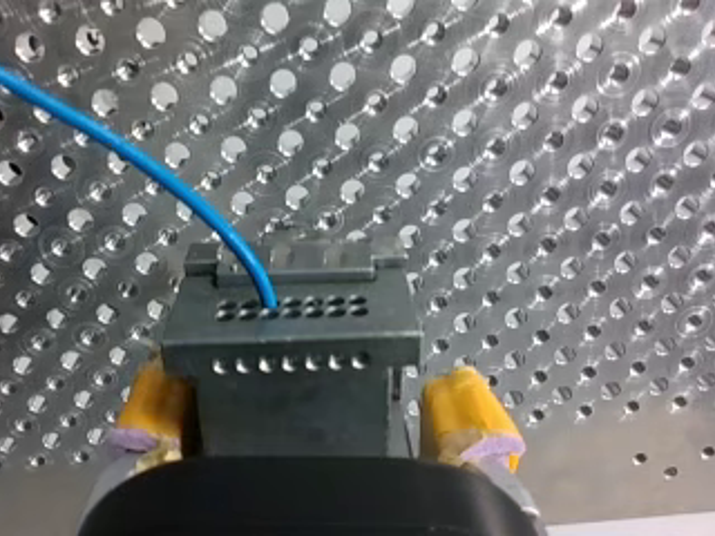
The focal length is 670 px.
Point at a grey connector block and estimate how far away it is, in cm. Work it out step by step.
Location: (291, 367)
Edge pixels: (164, 348), (418, 348)
Span in the image = 418 − 164 = 254 px
Actual span ≈ 4.1 cm
Distance from the camera = focal length × actual span / span in the image = 670 × 4.1 / 254 = 10.8 cm
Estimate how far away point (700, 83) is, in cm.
22.5
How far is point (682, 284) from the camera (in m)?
0.260
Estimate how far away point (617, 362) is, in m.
0.277
